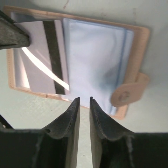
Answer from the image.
The straight-line distance between the gripper tips and the light blue-grey credit card seen at (41, 59) is 0.070 meters.
